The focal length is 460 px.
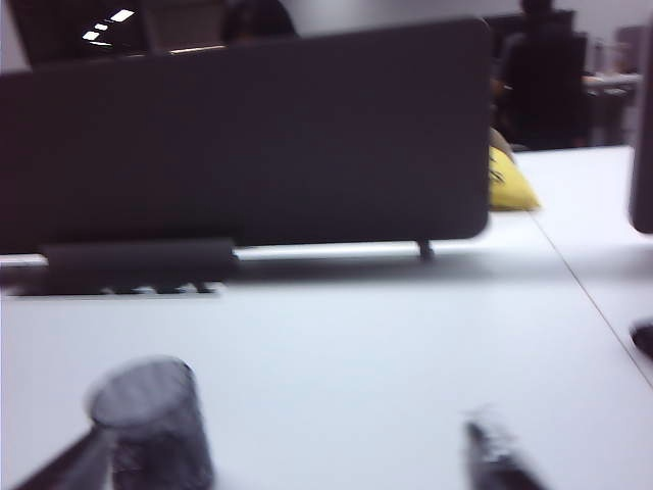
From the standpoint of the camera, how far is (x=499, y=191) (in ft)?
3.053

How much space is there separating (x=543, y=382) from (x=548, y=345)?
0.067 m

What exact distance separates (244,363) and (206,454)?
0.160 meters

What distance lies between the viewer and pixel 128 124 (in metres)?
0.753

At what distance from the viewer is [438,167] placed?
2.298 ft

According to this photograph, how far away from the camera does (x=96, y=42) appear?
4541mm

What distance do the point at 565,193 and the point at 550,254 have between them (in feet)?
1.163

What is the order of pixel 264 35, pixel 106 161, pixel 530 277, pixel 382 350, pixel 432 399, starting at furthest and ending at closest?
pixel 264 35, pixel 106 161, pixel 530 277, pixel 382 350, pixel 432 399

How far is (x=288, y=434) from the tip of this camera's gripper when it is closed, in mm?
356

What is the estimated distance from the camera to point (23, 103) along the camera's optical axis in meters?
0.769

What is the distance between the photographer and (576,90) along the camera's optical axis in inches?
107.89

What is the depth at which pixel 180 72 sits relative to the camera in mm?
708

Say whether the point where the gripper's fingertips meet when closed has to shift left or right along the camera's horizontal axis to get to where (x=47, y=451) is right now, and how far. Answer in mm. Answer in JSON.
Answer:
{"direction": "left", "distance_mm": 254}

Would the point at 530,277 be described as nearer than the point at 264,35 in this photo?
Yes

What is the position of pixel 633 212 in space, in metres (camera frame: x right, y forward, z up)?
(0.446, 0.691, 0.046)

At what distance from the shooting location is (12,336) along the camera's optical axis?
0.641 m

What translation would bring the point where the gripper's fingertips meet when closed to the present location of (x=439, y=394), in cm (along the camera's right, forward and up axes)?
(11.3, 35.7, -11.0)

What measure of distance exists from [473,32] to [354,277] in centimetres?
38.0

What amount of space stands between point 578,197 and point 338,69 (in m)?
0.610

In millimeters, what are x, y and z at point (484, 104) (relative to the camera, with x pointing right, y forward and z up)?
(214, 656, 196)

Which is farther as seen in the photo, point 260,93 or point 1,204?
point 1,204

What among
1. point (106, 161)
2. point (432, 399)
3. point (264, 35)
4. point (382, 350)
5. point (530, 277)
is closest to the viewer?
point (432, 399)

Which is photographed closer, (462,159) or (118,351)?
(118,351)

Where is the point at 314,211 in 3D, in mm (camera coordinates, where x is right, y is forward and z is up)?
(-29, 759, 52)

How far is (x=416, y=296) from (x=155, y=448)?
1.318ft

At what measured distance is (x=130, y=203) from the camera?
2.657 ft

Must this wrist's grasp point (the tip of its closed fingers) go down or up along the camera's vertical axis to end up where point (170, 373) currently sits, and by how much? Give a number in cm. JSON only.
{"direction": "down", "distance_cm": 6.9}
